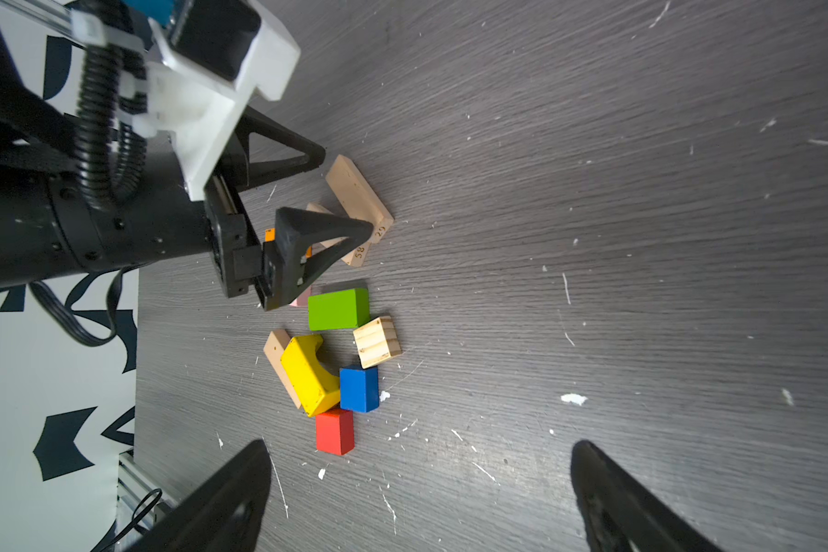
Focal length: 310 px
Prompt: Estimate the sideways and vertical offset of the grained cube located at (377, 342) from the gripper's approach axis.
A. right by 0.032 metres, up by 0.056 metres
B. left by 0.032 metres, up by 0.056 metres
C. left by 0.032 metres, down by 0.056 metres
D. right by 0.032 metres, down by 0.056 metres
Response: C

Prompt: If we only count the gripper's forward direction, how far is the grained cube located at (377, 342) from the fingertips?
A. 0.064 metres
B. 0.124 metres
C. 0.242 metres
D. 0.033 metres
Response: B

